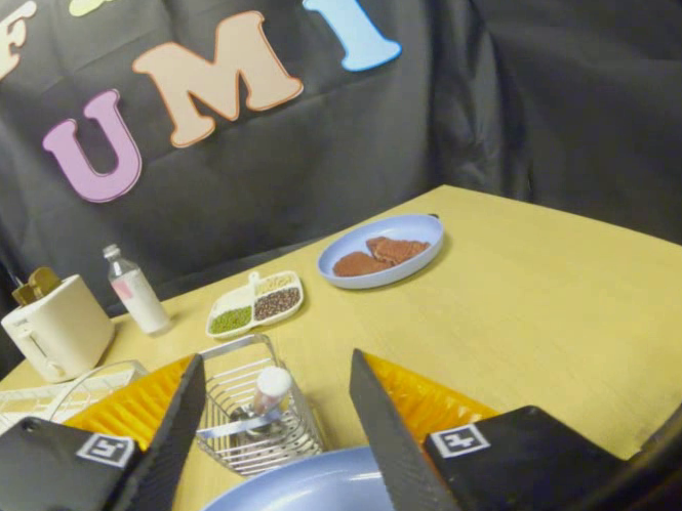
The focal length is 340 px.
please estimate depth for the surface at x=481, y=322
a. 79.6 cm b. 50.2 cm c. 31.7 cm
c

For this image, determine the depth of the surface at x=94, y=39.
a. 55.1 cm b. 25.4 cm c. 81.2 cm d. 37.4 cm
a

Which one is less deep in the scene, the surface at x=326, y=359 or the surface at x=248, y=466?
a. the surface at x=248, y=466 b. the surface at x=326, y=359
a

